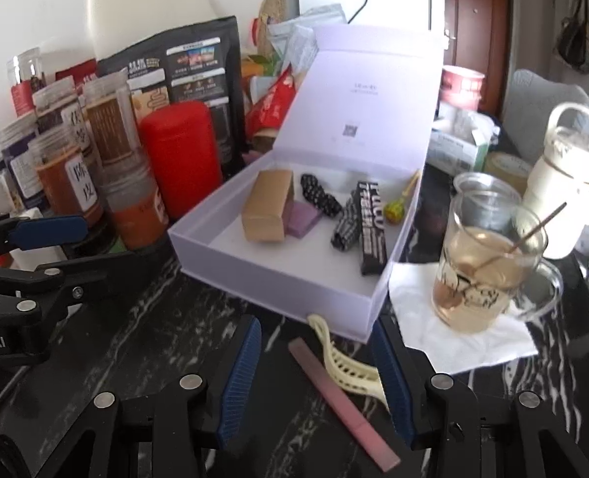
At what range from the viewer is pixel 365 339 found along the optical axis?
250 mm

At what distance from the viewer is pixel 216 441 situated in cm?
6.4

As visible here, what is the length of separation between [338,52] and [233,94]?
0.200 metres

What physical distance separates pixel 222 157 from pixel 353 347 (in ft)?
1.228

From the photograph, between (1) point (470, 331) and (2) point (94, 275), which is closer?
(2) point (94, 275)

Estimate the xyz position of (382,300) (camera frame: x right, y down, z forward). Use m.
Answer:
(0.083, 0.059, 0.275)

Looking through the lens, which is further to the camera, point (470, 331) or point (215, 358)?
point (470, 331)

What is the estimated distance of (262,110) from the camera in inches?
18.93

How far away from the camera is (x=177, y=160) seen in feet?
1.193

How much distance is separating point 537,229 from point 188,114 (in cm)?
39.7

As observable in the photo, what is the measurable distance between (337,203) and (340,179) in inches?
2.55

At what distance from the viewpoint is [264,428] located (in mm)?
198

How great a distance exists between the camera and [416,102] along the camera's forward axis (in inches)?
15.15

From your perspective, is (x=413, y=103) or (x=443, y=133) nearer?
(x=413, y=103)

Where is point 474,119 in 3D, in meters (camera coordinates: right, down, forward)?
(0.292, -0.200, 0.408)

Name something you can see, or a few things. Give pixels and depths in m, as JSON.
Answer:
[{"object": "lollipop", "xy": [395, 209], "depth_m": 0.357}, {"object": "stirrer", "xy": [538, 227], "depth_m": 0.186}, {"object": "pink strip", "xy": [343, 399], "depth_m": 0.201}, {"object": "open lavender box", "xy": [274, 291], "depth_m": 0.269}, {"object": "long black packet", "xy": [370, 232], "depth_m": 0.314}, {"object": "tan carton", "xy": [266, 207], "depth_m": 0.327}]

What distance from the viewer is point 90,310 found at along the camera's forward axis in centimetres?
30.0

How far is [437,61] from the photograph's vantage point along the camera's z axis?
391mm
